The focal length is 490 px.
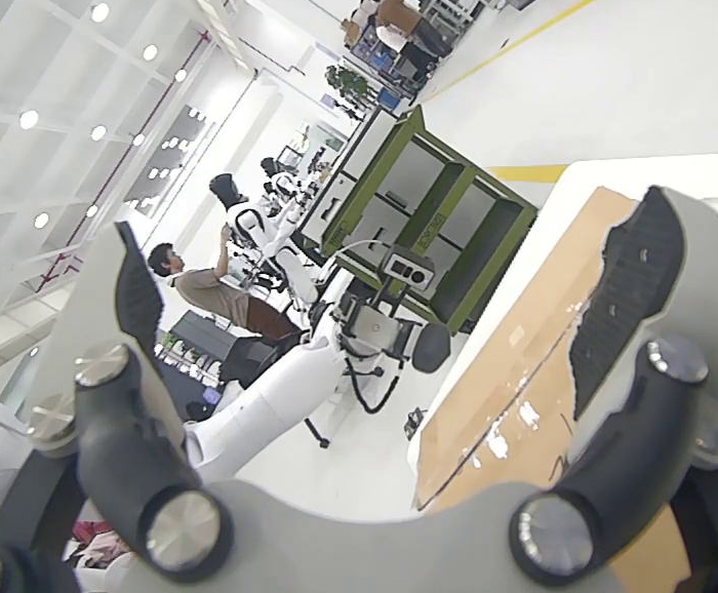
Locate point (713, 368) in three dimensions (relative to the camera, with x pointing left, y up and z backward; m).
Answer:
(-0.056, -0.012, -0.076)

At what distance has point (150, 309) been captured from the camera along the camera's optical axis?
0.11 metres

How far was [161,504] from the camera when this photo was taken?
0.07 meters

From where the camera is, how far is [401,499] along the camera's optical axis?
2030mm

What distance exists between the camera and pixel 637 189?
0.61m

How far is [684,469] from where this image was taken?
0.07 meters

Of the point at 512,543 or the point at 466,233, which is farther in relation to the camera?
the point at 466,233

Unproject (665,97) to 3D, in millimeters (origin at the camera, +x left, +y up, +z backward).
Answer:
(-1184, 751, -1704)

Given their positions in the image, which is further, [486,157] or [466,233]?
[486,157]

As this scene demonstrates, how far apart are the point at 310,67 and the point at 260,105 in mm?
885

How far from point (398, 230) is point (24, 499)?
2.13 m

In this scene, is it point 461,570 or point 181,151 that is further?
point 181,151

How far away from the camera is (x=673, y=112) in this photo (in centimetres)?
162.5

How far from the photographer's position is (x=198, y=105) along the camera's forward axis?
6.73 m

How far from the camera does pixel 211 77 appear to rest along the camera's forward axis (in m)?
6.68

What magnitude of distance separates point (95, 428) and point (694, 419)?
0.09 metres
